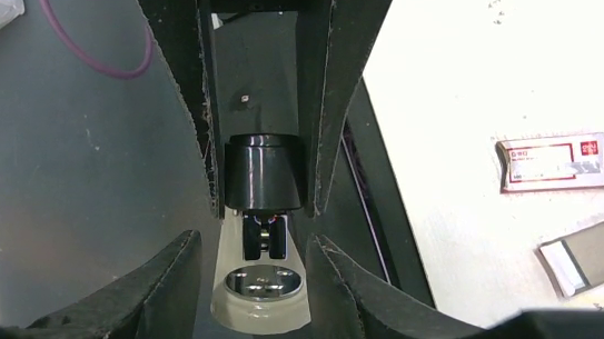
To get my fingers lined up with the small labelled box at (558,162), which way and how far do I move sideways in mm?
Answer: That's 220 mm to the right.
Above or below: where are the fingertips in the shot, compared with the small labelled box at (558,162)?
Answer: In the shot, the fingertips are below the small labelled box at (558,162).
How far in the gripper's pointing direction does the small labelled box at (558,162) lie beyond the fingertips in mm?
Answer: 135 mm forward.
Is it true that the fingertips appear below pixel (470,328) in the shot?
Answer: No.
